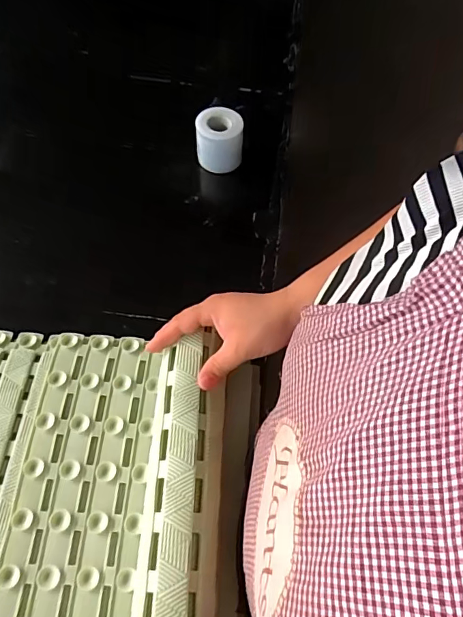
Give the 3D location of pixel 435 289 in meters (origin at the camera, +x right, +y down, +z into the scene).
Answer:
(0.101, -0.009, 0.220)

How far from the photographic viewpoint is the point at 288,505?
259 millimetres

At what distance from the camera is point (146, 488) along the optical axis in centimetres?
44.0

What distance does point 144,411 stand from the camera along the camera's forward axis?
1.580 feet

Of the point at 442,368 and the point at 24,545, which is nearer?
the point at 442,368

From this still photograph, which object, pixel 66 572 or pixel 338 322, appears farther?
pixel 66 572

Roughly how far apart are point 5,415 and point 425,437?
44.4 cm

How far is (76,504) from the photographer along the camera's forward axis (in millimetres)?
435

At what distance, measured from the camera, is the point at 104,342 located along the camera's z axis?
532 millimetres

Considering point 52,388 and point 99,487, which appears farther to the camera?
point 52,388

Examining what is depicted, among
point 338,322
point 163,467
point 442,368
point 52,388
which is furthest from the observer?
point 52,388

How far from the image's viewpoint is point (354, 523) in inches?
8.00

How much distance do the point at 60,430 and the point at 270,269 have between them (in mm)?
329

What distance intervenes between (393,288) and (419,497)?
0.438ft

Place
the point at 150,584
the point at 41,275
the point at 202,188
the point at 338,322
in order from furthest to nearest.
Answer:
the point at 202,188 → the point at 41,275 → the point at 150,584 → the point at 338,322

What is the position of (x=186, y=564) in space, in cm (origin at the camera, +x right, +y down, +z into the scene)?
(-3.7, 21.0, 36.3)

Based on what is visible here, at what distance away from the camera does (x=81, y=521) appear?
42.8cm

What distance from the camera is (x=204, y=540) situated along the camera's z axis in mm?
378

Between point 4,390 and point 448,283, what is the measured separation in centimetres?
46.6

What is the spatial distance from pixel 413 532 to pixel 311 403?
0.332 feet

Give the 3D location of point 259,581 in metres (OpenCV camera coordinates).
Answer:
(0.018, 0.171, 0.274)

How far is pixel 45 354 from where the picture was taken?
0.527 meters

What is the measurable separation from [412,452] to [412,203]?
0.569 feet
